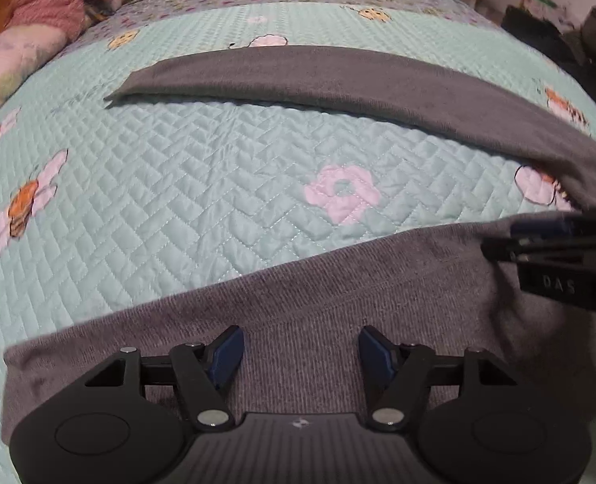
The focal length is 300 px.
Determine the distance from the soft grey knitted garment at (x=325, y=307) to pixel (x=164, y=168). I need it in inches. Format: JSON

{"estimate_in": 6.7}

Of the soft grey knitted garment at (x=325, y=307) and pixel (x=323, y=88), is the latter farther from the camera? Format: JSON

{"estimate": true}

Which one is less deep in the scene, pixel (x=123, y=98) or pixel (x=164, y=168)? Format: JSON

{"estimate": "pixel (x=164, y=168)"}

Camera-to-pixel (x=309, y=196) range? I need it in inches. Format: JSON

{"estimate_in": 7.9}

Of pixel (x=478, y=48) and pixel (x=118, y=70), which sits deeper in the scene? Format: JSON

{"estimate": "pixel (x=478, y=48)"}

